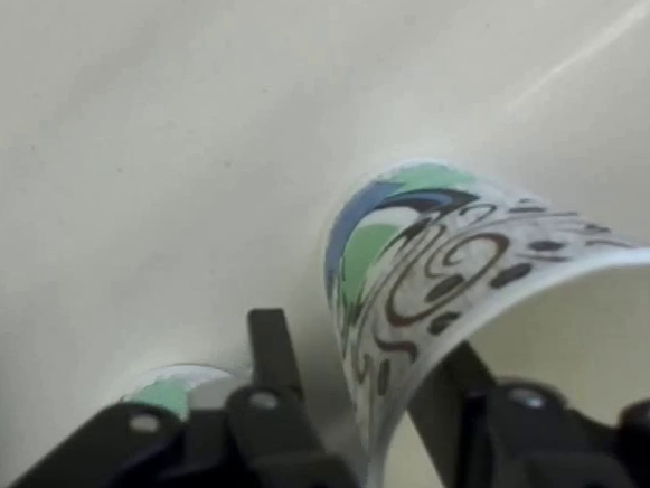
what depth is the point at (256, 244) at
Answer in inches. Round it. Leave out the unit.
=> 10
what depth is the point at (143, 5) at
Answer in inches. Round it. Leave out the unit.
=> 9
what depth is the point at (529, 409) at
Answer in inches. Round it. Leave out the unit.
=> 5
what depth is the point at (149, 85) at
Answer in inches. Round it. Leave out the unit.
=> 9
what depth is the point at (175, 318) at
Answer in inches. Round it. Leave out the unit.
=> 10
